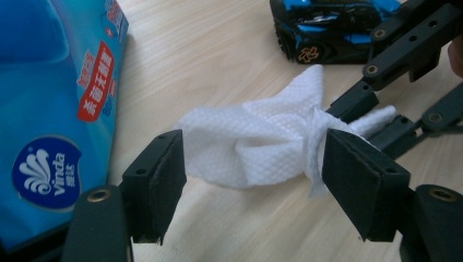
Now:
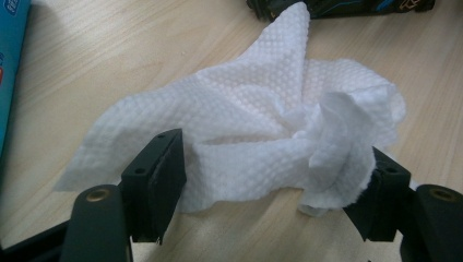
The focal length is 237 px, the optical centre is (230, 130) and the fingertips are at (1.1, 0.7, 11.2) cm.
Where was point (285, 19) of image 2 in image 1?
[310, 73]
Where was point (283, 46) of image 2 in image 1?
[307, 90]
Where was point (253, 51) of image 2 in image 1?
[286, 92]
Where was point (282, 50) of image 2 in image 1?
[307, 93]
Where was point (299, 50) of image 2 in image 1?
[319, 93]
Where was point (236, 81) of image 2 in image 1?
[271, 111]
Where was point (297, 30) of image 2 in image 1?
[317, 80]
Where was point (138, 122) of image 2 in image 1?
[206, 124]
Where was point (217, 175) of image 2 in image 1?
[246, 167]
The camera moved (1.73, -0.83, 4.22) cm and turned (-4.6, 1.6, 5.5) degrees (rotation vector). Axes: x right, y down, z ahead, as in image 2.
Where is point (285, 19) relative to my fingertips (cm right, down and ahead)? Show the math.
Match in image 1: (310, 73)
Lens distortion: too large to triangulate
Depth: about 11.5 cm
Right of the camera = (x - centre x) * depth / focal length = (285 - 230) * 11.5 / 237 = 2.7 cm
Down from the camera = (y - centre y) * depth / focal length = (19 - 130) * 11.5 / 237 = -5.4 cm
From the fingertips = (right, down, depth) - fingertips = (2.7, -5.4, 11.5) - (1.1, 0.7, 11.2) = (1.6, -6.1, 0.3) cm
Between the fingers? no
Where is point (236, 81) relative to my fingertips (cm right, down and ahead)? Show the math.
Match in image 1: (271, 111)
Lens distortion: small
With the camera's turn undone = (271, 111) rotated by (4.6, -1.6, -5.5) degrees = (262, 88)
Disparity in x = 262 - 236 = 26 px
Pixels from centre = 262 - 230 = 32 px
Depth = (focal length * move right - pixels from centre * move ahead) / disparity = (237 * 1.73 - 32 * 4.22) / 26 = (410.01 - 135.04) / 26 = 274.97 / 26 = 10.6 cm
Right of the camera = (x - centre x) * depth / focal length = (236 - 230) * 10.6 / 237 = 0.3 cm
Down from the camera = (y - centre y) * depth / focal length = (81 - 130) * 10.6 / 237 = -2.2 cm
From the fingertips = (right, down, depth) - fingertips = (0.3, -2.2, 10.6) - (1.1, 0.7, 11.2) = (-0.8, -2.9, -0.6) cm
Between the fingers? no
